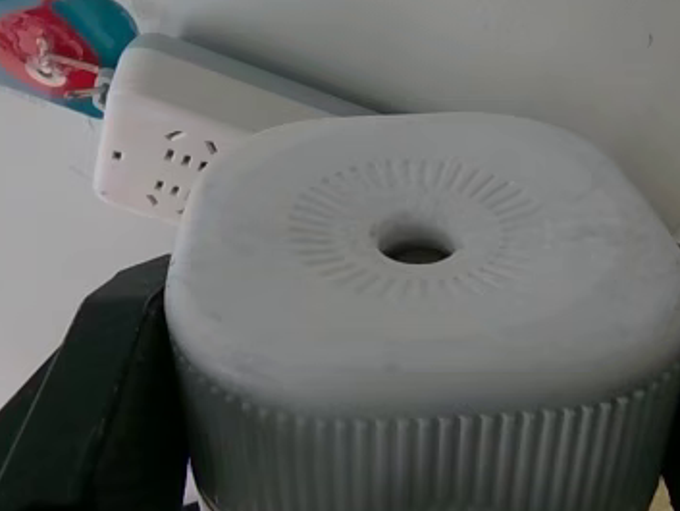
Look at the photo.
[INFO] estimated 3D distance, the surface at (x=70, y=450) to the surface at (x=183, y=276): 22 mm
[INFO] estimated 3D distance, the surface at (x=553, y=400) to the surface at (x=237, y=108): 204 mm
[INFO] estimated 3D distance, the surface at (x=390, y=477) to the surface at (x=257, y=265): 25 mm
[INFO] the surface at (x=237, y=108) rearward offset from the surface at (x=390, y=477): 184 mm
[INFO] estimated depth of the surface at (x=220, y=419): 73 mm
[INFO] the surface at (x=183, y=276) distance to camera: 78 mm
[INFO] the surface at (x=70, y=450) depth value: 62 mm
